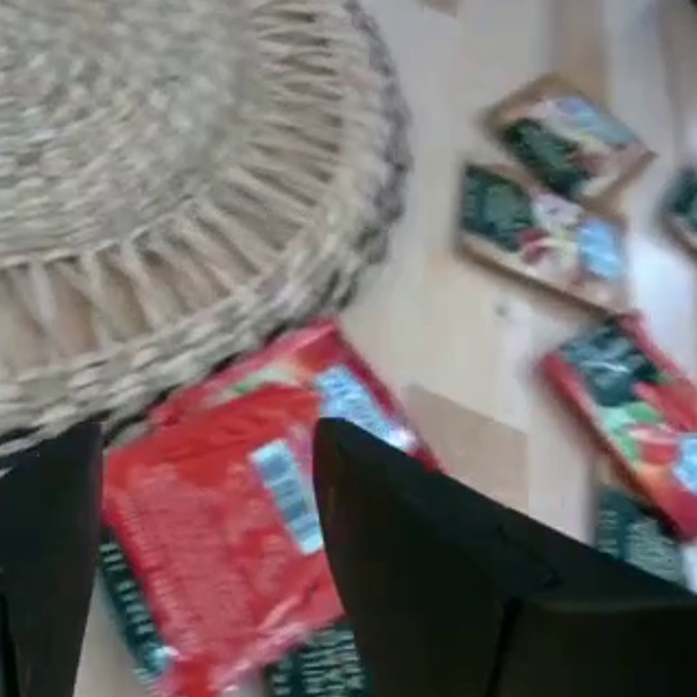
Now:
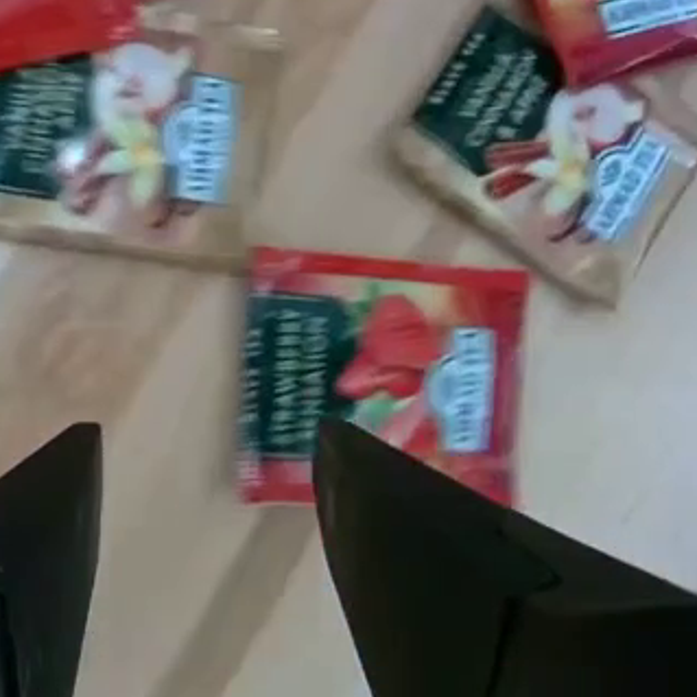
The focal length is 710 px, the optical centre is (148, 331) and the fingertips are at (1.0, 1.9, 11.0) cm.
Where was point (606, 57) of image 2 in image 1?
out of view
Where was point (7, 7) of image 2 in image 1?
[286, 584]
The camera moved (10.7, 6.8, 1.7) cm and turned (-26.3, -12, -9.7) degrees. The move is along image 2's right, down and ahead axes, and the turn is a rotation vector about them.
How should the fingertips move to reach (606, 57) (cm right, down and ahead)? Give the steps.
Match in image 1: out of view, so can't triangulate
Estimated depth ~ 19.0 cm
Right of the camera ~ 12.4 cm
Down from the camera ~ -7.4 cm
From the fingertips = (right, down, depth) - fingertips = (12.4, -7.4, 19.0) - (1.0, 1.9, 11.0) = (11.4, -9.3, 8.0) cm
Between the fingers? no
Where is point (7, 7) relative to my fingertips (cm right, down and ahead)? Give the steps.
Match in image 1: (286, 584)
Lens distortion: small
Corrected for the turn = (286, 584) rotated by (26.3, 12, 9.7) degrees = (419, 285)
Disparity in x = 419 - 7 = 412 px
Pixels from centre = 419 - 148 = 271 px
Depth = (focal length * move right - pixels from centre * move ahead) / disparity = (710 * 10.7 - 271 * 1.7) / 412 = (7597 - 460.7) / 412 = 7136.3 / 412 = 17.3 cm
Right of the camera = (x - centre x) * depth / focal length = (7 - 148) * 17.3 / 710 = -3.4 cm
Down from the camera = (y - centre y) * depth / focal length = (7 - 331) * 17.3 / 710 = -7.9 cm
From the fingertips = (right, down, depth) - fingertips = (-3.4, -7.9, 17.3) - (1.0, 1.9, 11.0) = (-4.4, -9.8, 6.3) cm
Between the fingers? no
